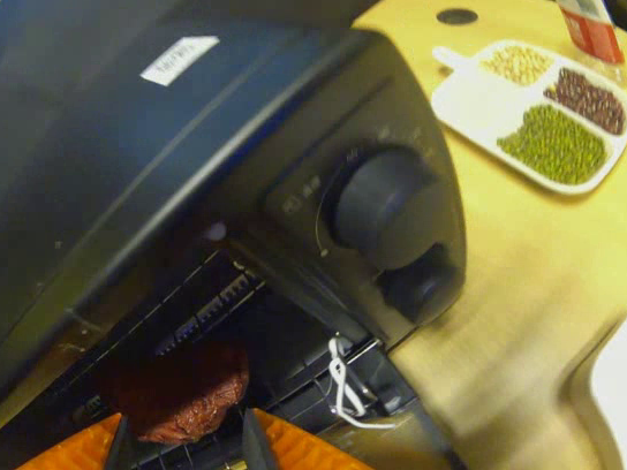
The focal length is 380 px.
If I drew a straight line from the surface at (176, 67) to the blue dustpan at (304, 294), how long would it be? I can't answer that: there isn't a blue dustpan in the photo.
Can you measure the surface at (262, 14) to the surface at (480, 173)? 28.0 cm or so.
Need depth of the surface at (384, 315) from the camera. About 16.5 cm from the camera.
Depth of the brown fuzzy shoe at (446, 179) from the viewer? I can't see the brown fuzzy shoe here.
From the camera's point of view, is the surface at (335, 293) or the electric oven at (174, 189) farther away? I'd go with the surface at (335, 293).
